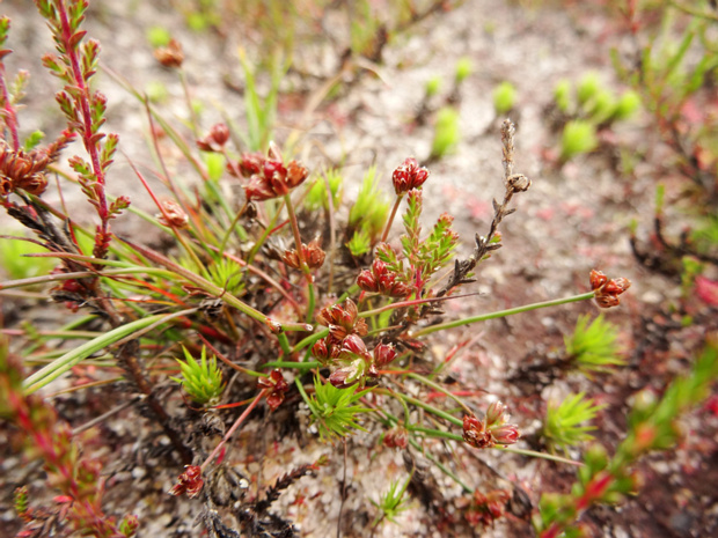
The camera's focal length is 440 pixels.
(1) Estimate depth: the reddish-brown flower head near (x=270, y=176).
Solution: 4.9 centimetres.
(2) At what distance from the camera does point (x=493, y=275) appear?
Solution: 10.0 centimetres.
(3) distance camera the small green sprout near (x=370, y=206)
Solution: 7.3 centimetres.
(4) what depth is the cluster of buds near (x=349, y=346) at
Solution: 4.9 centimetres.
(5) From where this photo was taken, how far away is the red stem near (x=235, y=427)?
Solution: 5.7 centimetres.
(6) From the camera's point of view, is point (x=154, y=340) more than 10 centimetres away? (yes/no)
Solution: No.
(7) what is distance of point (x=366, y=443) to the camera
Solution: 7.0 centimetres.
